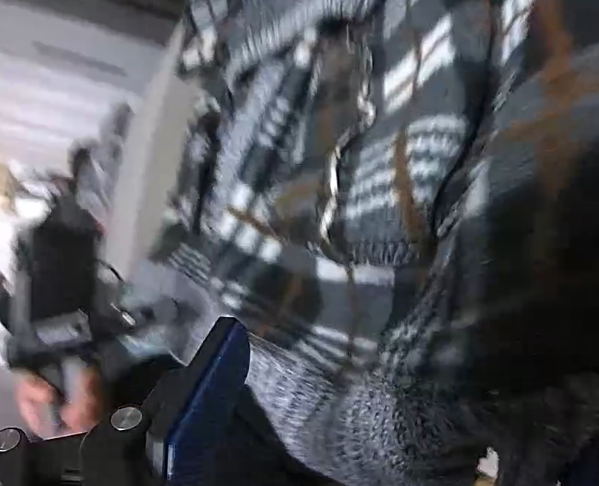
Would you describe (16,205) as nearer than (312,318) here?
No

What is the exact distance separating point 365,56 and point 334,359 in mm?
128

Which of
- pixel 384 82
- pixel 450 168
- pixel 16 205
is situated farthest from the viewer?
pixel 16 205

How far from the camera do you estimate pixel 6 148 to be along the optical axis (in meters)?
2.831

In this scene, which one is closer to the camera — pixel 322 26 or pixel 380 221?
pixel 380 221

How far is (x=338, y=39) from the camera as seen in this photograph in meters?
0.210

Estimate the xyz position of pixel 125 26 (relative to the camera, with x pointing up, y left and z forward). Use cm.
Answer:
(129.9, 114.2, 249.9)

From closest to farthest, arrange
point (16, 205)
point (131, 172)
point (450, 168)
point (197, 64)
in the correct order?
point (450, 168), point (197, 64), point (131, 172), point (16, 205)

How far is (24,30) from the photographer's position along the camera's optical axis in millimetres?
2347

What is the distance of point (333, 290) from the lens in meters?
0.175

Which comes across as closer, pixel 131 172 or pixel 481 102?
pixel 481 102

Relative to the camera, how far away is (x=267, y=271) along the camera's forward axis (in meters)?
0.204

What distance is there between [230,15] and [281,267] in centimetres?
28.8

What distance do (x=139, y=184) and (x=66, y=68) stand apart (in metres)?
2.765

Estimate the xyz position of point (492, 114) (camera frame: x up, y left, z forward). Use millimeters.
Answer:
(38, -56, 123)

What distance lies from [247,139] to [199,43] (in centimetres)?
24.6

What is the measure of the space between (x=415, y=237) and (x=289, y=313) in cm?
7.5

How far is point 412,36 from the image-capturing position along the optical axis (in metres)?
0.165

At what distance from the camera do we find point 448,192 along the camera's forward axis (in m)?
0.127

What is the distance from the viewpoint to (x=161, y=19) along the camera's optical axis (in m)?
2.410

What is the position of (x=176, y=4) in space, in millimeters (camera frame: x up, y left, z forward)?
(1293, 737, 2253)

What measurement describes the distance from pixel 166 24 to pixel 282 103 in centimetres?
267.4

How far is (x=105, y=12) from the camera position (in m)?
2.341
